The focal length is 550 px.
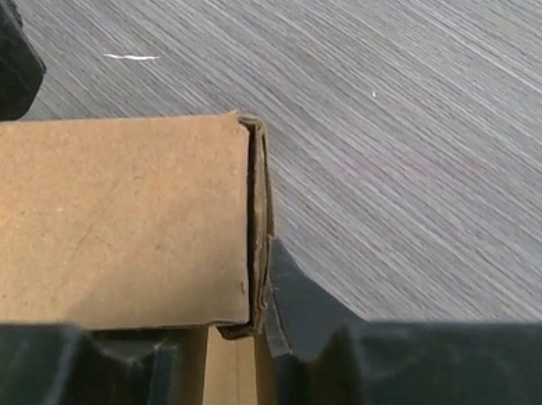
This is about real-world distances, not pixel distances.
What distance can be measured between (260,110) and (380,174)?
5.8 cm

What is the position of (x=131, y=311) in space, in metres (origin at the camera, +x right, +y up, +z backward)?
(-0.018, -0.014, -0.071)

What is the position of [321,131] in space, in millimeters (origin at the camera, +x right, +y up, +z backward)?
(22, 31, -236)

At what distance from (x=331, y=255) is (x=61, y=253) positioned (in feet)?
0.499

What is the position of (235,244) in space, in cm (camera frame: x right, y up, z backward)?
(-0.5, -0.6, -7.4)

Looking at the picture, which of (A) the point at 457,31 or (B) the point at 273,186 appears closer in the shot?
(B) the point at 273,186

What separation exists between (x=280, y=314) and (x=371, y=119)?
167 millimetres

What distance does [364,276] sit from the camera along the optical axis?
21.1 centimetres

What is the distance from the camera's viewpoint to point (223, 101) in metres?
0.239

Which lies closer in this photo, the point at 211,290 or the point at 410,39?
the point at 211,290

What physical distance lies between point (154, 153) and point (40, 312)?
2.6cm

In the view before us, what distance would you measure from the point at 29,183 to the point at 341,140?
17.5 centimetres

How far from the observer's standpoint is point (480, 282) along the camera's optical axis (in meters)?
0.213

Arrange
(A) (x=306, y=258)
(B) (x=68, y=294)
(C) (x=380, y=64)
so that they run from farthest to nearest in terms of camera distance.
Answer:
(C) (x=380, y=64) → (A) (x=306, y=258) → (B) (x=68, y=294)

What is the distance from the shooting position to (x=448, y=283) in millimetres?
212

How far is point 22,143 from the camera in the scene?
0.074 m

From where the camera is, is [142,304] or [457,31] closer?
[142,304]

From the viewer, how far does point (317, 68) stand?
0.249 m

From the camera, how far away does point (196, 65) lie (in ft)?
0.810

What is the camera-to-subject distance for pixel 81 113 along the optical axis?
0.767 feet

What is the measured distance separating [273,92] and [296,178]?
44 mm

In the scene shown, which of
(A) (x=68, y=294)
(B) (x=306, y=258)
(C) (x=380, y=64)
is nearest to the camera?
(A) (x=68, y=294)

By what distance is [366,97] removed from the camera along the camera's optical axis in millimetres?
244
